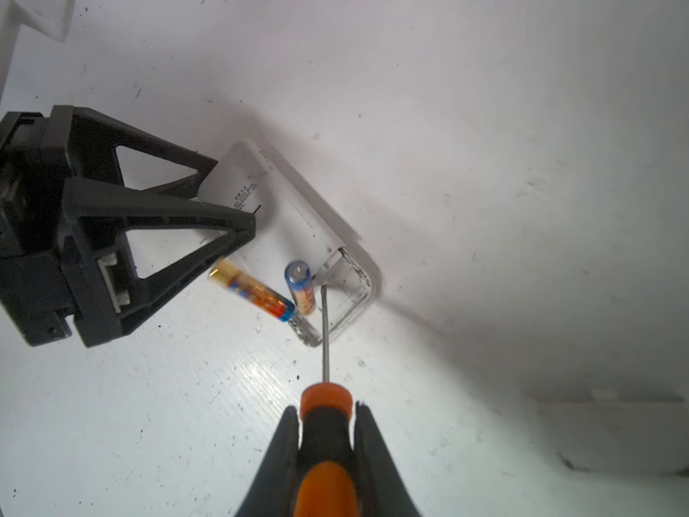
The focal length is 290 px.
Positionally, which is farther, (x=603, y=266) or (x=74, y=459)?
(x=74, y=459)

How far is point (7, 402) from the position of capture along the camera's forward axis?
0.810 ft

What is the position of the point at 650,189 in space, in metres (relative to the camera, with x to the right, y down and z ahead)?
(0.132, -0.028, 0.133)

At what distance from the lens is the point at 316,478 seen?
2.56 inches

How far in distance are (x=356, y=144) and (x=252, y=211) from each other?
0.073m

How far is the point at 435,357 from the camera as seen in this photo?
0.490 feet

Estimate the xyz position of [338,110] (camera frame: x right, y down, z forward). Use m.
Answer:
(-0.004, -0.088, 0.182)

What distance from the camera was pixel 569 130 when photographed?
14.4 cm

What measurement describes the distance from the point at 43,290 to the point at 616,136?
24.7 cm

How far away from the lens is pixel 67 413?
0.730 feet

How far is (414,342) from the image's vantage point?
0.502 ft

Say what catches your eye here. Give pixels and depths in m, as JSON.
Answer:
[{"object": "table", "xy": [497, 134], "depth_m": 0.153}, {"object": "screwdriver", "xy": [325, 397], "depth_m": 0.093}, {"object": "tilted battery", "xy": [301, 289], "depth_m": 0.143}, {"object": "remote control", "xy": [299, 214], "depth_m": 0.163}]

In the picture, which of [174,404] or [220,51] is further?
[220,51]

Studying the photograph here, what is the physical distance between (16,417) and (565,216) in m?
0.431

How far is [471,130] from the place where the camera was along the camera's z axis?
6.19 inches

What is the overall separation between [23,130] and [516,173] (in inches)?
9.20

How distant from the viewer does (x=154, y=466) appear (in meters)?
0.191

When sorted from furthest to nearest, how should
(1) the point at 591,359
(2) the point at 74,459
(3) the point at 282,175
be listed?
(2) the point at 74,459 → (3) the point at 282,175 → (1) the point at 591,359
